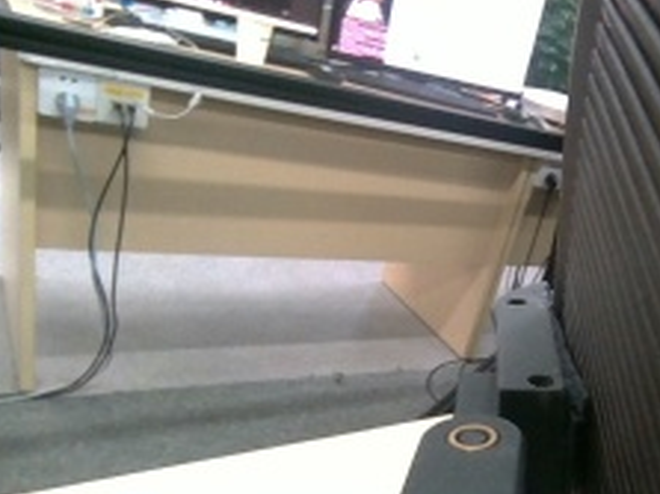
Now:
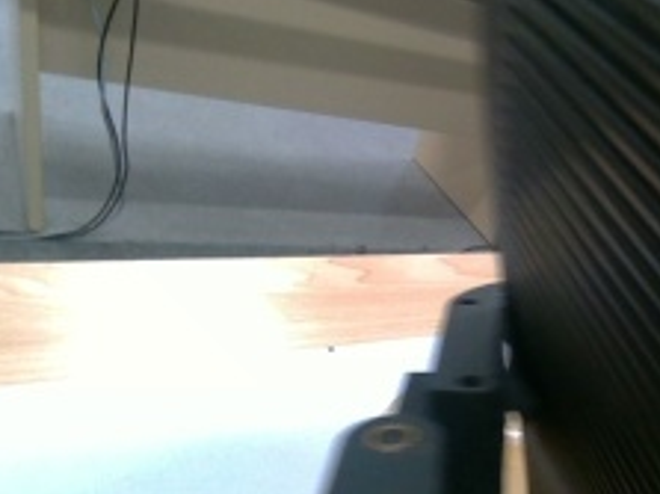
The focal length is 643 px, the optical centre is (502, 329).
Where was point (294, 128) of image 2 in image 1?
[268, 264]
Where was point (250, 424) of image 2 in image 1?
out of view
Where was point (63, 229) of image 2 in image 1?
[53, 386]
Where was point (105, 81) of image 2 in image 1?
[95, 251]
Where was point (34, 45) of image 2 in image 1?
[30, 226]
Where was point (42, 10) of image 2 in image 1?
[40, 197]
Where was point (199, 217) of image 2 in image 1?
[183, 360]
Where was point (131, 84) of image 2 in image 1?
[120, 251]
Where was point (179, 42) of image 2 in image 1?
[163, 211]
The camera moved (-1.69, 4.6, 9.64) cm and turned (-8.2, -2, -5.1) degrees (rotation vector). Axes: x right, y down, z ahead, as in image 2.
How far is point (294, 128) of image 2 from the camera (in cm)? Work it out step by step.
Match in image 1: (268, 264)
Lens distortion: small
Without the rotation = (268, 264) rotated by (8.2, 2, 5.1) degrees = (298, 150)
Shift in y = 150 - 128 = 22 px
Pixels from centre = 150 - 329 = -179 px
Depth = (focal length × move down - pixels from centre × move ahead) / shift = (643 × 4.6 - (-179) × 9.64) / 22 = (2957.8 - (-1725.56)) / 22 = 4683.36 / 22 = 212.9 cm
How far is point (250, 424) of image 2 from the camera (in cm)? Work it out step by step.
Match in image 1: out of view, so can't triangulate
Estimated depth ≈ 24.3 cm
